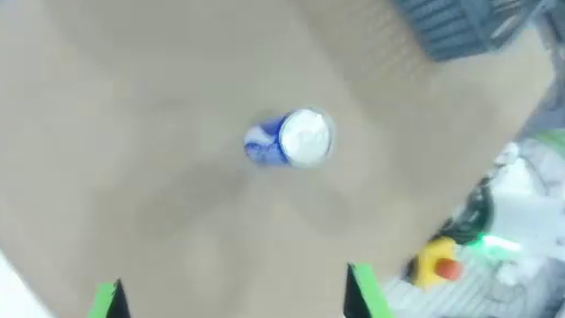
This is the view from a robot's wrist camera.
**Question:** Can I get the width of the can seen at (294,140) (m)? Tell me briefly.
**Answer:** Around 0.046 m across.

